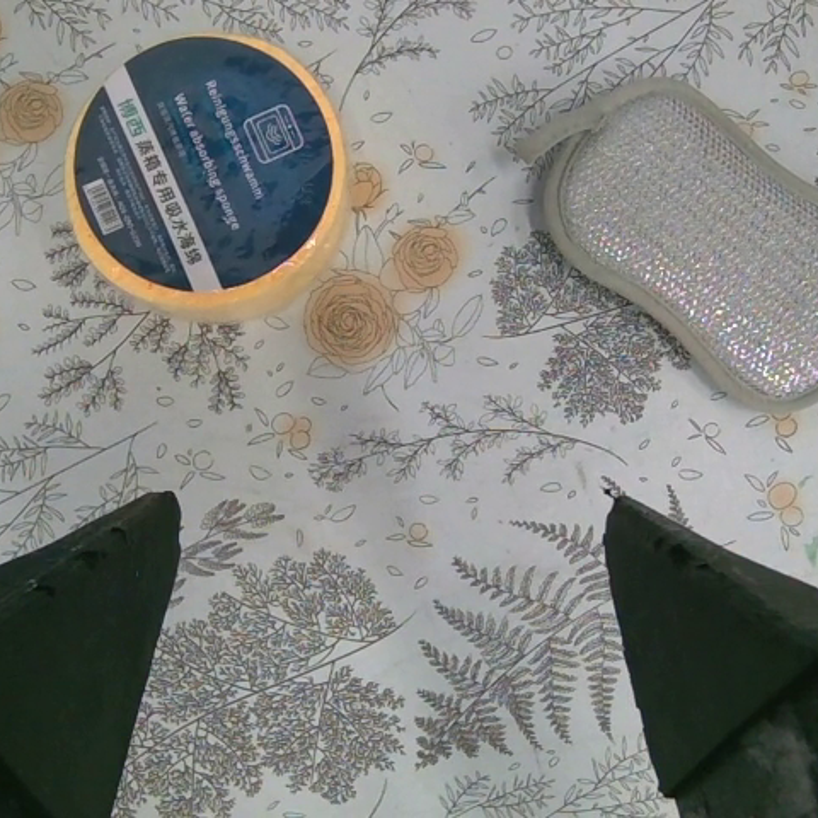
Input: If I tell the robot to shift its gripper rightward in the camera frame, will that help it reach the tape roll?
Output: no
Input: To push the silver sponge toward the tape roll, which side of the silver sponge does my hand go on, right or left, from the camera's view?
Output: right
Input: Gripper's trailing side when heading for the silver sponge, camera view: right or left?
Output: left
